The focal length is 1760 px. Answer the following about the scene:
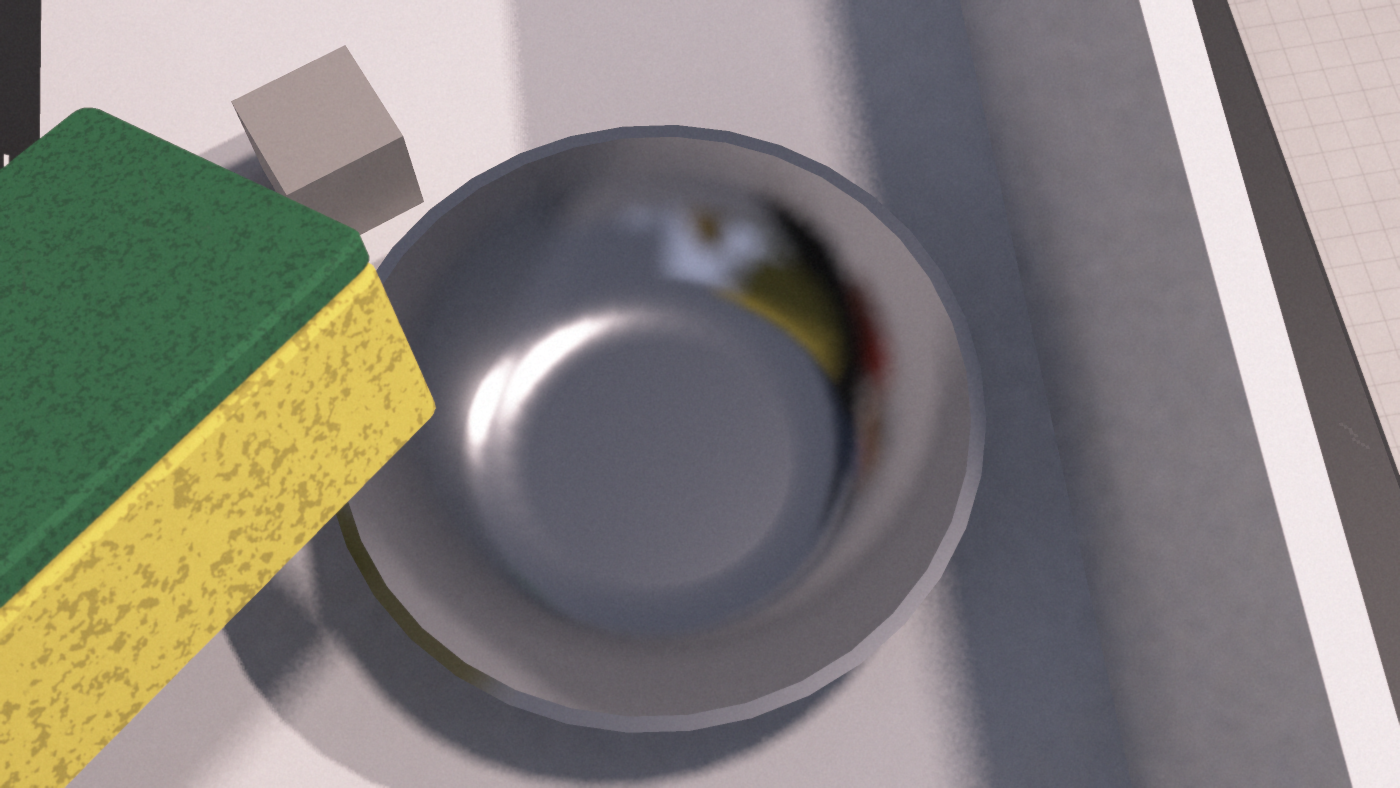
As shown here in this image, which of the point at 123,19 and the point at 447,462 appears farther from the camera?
the point at 123,19

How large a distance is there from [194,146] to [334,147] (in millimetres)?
53

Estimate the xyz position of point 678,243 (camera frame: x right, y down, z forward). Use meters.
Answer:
(-0.005, -0.033, 0.388)

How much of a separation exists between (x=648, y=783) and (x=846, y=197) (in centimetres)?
12.7

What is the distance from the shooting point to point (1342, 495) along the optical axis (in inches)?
14.86

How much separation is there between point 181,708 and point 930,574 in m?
0.155

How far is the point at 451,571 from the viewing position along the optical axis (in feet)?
1.165

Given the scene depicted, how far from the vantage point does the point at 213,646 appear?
1.199 feet

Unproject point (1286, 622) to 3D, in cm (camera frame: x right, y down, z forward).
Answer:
(8.4, 3.3, 25.1)

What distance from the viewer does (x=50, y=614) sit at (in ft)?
0.759

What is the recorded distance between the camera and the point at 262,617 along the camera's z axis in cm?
36.8

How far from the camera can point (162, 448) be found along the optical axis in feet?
0.775

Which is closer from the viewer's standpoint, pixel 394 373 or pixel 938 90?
pixel 394 373

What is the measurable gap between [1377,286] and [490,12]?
3.110ft

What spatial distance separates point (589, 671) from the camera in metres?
0.345

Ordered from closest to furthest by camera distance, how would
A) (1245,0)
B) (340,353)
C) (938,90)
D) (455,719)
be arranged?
(340,353) → (455,719) → (938,90) → (1245,0)

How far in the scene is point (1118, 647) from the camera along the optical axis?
1.141 ft

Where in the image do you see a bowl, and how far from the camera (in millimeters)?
(668, 430), 379 millimeters
